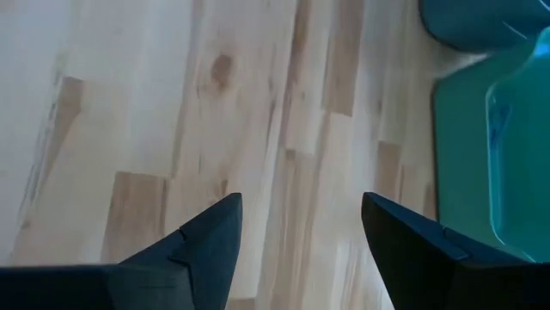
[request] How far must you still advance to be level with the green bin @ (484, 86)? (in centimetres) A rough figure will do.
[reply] 22
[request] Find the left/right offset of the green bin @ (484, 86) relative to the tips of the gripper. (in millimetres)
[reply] right: 218
